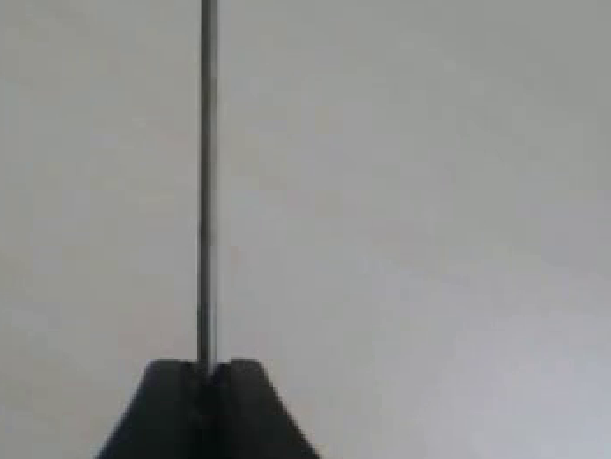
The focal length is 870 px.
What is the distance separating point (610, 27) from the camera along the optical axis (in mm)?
378

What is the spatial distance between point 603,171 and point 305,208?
13.4 cm

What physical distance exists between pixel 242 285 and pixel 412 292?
0.069 m

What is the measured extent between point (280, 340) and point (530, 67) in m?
0.152

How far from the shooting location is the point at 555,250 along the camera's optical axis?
1.195ft

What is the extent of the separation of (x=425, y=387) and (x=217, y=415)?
246mm

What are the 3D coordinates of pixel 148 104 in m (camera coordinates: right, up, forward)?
(-0.054, 0.043, 0.295)

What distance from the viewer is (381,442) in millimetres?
331

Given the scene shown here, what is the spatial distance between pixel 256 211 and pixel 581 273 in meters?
0.142

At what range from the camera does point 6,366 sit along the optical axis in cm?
27.2

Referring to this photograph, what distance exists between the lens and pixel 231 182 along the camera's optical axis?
308 mm

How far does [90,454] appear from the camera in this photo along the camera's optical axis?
285mm

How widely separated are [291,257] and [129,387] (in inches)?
2.91

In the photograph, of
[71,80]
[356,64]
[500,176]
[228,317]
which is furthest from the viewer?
[500,176]

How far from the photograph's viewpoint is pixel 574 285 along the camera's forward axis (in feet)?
1.206

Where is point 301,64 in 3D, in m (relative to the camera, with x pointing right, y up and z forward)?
(-0.001, 0.061, 0.320)

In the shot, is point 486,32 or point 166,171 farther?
point 486,32

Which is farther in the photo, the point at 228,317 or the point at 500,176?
the point at 500,176

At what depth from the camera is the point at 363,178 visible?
1.083 feet

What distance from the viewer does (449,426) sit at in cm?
34.3

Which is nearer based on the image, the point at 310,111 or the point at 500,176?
the point at 310,111

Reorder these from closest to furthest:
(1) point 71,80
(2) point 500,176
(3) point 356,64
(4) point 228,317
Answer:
(1) point 71,80 → (4) point 228,317 → (3) point 356,64 → (2) point 500,176

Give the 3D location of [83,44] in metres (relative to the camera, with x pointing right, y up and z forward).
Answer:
(-0.075, 0.063, 0.285)
